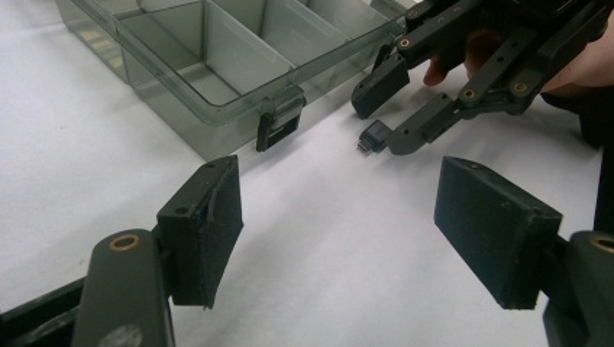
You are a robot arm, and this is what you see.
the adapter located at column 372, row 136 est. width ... 1.7 cm
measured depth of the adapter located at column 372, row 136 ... 18.9 cm
